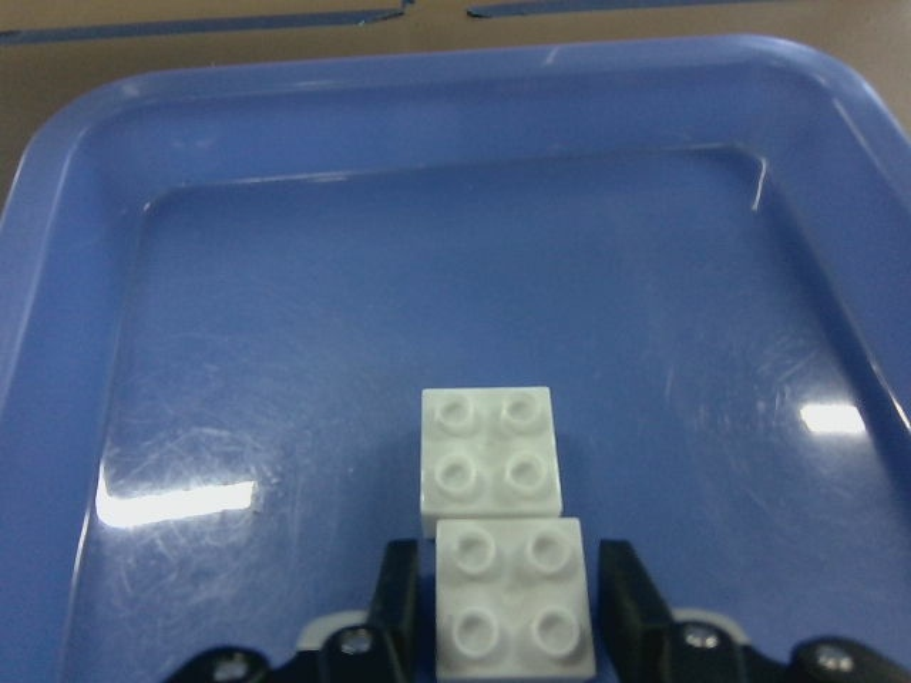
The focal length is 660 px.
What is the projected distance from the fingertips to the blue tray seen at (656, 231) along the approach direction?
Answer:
6.9 cm
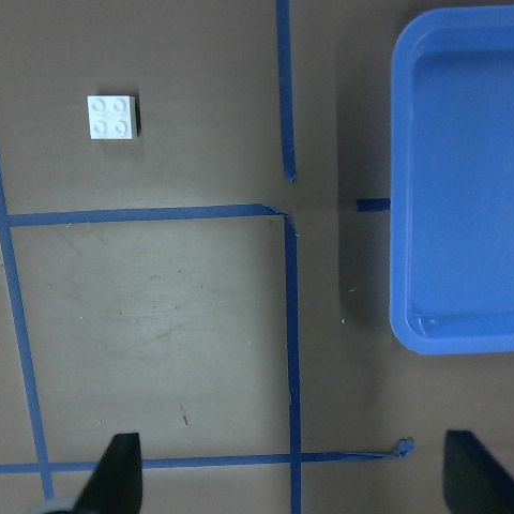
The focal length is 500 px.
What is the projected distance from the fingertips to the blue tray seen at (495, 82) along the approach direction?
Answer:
25.5 cm
